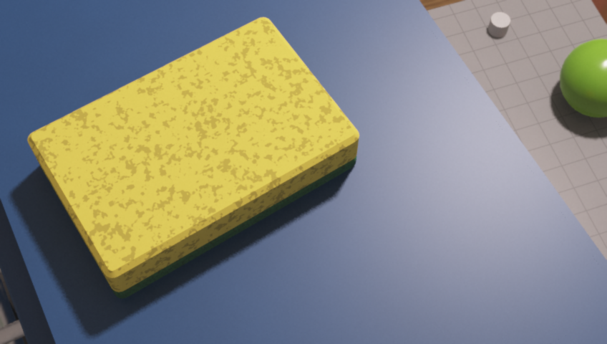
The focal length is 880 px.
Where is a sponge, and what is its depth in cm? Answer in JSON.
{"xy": [194, 153], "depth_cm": 35.0}
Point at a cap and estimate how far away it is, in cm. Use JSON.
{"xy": [499, 24], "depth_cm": 86.1}
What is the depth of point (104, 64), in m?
0.401
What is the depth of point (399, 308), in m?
0.346
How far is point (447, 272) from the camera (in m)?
0.353
